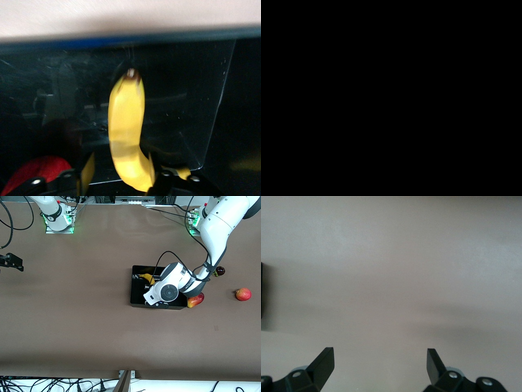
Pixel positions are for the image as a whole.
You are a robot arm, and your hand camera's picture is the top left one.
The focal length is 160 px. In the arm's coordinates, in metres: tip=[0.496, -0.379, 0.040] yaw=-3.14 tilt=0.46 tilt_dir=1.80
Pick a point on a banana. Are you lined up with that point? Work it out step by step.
Banana: pixel (126, 131)
Where the gripper would land: (121, 147)
Gap right in the image ≈ 0.007 m
Gap up in the image ≈ 0.022 m
Image right, in the arm's axes = (cos(yaw), sin(yaw)) = (cos(-3.14), sin(-3.14)) = (-1.000, -0.002)
Image up, in the arm's axes = (-sin(yaw), cos(yaw)) = (0.002, -1.000)
Move = gap right · image right + gap up · image up = 0.007 · (-1.000, -0.002) + 0.022 · (0.002, -1.000) = (-0.007, -0.022) m
Goal = tip + move = (0.496, -0.379) + (-0.007, -0.022) = (0.489, -0.401) m
Length of the move = √((-0.007)² + (-0.022)²) = 0.023 m
Lined up (within 0.02 m)? 0.023 ≥ 0.02, so no
